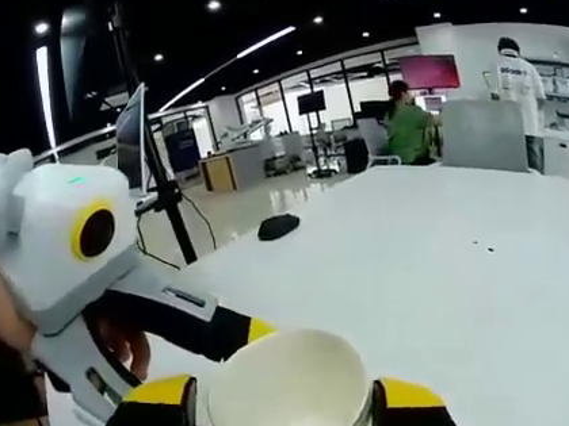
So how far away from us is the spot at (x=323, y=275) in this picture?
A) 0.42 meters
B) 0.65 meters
A)
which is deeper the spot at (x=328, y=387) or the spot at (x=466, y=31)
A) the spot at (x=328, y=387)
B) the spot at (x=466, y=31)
B)
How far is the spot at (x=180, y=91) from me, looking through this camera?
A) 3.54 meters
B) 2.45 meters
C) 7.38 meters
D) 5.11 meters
D)
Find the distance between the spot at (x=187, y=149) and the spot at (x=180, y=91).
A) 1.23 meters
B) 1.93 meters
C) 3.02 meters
A)
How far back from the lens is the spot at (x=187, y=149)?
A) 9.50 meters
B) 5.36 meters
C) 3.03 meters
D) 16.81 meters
B)
